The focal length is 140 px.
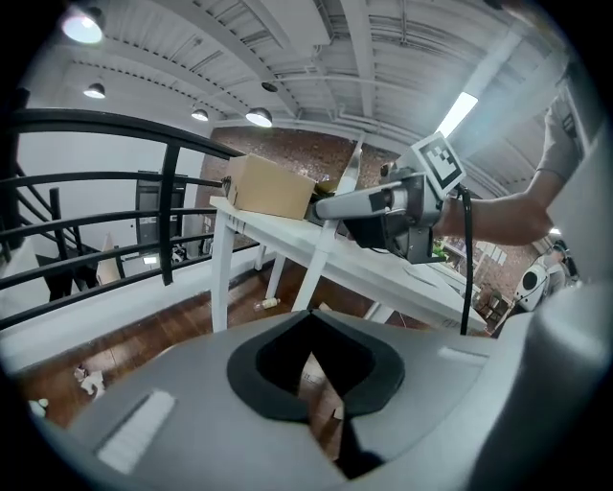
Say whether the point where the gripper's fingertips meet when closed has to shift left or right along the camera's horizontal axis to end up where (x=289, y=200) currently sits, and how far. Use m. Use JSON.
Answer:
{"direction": "left", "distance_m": 0.060}

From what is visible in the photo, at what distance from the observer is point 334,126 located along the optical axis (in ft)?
9.04

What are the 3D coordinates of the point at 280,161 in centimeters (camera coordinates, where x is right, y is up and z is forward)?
(-72.9, 209.9, 354.5)

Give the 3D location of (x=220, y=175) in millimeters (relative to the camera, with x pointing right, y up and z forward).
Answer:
(-3076, 2315, 4428)

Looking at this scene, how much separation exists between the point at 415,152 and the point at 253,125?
529.7 cm

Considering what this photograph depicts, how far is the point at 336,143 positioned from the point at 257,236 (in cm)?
352.6

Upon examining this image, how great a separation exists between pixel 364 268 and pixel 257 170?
32.1 cm

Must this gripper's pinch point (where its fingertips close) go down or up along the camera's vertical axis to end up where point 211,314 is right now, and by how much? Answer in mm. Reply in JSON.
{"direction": "down", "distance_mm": 421}

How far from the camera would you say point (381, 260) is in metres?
0.36

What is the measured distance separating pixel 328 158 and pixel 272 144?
1.70 meters

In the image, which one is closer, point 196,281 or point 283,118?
point 196,281

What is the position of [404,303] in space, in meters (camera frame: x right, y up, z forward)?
(0.210, -0.137, 0.263)

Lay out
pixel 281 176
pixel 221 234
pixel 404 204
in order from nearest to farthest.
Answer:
pixel 404 204 < pixel 281 176 < pixel 221 234

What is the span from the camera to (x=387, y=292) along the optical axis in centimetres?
27.3

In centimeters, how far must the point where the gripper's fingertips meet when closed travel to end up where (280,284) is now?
130.1

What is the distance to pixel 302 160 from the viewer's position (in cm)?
333.4

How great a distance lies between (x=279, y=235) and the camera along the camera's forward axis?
313 millimetres

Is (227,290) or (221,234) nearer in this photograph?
(221,234)

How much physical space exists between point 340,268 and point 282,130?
442.3cm

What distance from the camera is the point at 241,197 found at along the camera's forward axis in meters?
0.32

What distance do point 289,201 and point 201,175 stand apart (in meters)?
6.70

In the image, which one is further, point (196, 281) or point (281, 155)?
point (281, 155)

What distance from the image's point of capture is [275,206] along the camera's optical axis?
15.38 inches

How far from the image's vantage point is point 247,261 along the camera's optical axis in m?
1.31

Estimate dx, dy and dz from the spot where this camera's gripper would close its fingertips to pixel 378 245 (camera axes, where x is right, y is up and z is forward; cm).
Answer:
(10.2, 4.6, 10.1)

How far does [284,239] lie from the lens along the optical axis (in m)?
0.31

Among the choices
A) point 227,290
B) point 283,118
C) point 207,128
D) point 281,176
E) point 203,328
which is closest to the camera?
point 281,176
